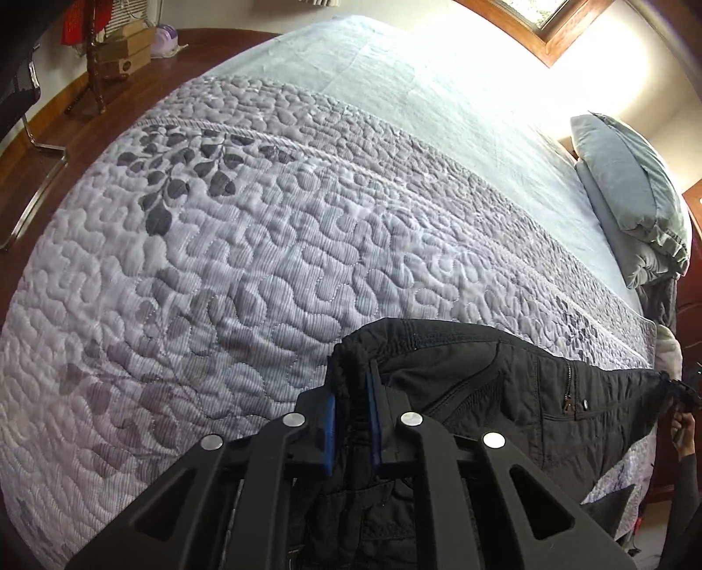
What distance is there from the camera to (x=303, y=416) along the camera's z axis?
79 millimetres

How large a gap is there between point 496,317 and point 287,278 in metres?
0.212

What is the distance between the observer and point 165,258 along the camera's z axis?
156 mm

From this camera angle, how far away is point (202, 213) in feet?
0.584

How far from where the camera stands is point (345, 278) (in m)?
0.203

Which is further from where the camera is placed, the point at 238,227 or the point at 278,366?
the point at 238,227

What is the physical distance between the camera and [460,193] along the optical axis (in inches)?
12.78

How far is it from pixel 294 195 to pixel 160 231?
4.52 inches

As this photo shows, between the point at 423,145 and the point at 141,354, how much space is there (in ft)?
1.337

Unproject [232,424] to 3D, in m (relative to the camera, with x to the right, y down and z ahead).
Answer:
(-0.070, 0.075, 0.136)

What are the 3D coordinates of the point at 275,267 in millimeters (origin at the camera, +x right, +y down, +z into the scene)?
(-53, -22, 185)

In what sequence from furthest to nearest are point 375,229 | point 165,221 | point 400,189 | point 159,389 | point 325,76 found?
point 325,76, point 400,189, point 375,229, point 165,221, point 159,389

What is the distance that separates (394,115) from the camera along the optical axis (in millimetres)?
349

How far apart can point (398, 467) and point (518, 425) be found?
0.207 m

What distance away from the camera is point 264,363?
6.25 inches

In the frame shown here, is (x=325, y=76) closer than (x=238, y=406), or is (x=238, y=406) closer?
(x=238, y=406)

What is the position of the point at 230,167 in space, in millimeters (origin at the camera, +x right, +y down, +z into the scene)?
(-107, -116, 202)

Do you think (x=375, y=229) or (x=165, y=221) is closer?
(x=165, y=221)

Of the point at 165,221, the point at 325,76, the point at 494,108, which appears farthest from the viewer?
the point at 494,108

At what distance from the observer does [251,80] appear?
0.268m

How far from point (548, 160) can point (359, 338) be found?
982 mm

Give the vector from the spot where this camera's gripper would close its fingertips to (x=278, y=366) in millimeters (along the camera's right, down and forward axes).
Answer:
(-45, 9, 31)

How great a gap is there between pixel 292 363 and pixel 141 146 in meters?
0.263

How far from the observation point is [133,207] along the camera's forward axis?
15.7cm

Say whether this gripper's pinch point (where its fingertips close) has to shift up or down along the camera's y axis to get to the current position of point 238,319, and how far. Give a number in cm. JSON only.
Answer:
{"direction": "up", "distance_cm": 2.1}

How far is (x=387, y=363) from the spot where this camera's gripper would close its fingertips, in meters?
0.028

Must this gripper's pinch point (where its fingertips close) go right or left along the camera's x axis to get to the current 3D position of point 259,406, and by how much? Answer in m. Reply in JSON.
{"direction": "left", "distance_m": 0.054}
